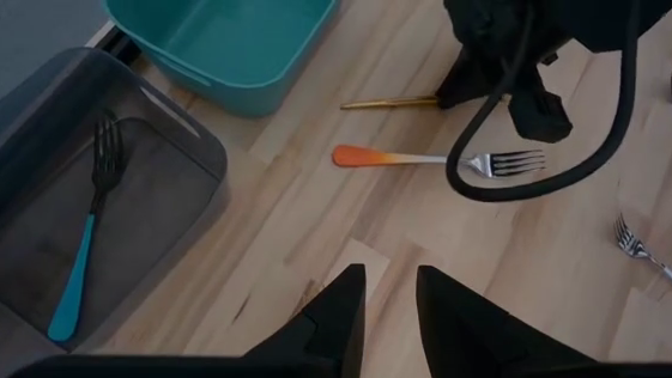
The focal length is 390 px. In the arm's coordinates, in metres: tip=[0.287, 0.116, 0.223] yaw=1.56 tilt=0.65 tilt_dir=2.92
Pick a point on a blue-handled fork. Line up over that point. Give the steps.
Blue-handled fork: at (82, 252)
Where the gripper would land: (331, 316)
Gap right in the image ≈ -0.199 m
Gap up in the image ≈ 0.046 m
Image right, in the arm's axes = (cos(yaw), sin(yaw)) = (cos(1.56), sin(1.56)) = (0.011, 1.000)
Image up, in the arm's axes = (-sin(yaw), cos(yaw)) = (-1.000, 0.011)
Move = gap right × image right + gap up × image up = -0.199 × (0.011, 1.000) + 0.046 × (-1.000, 0.011) = (-0.048, -0.198) m
Target = tip + move = (0.287, 0.116) + (-0.048, -0.198) = (0.239, -0.082) m
Distance to move = √((-0.048)² + (-0.198)²) = 0.204 m
Lined up before moving (within 0.02 m)? 0.204 ≥ 0.02, so no
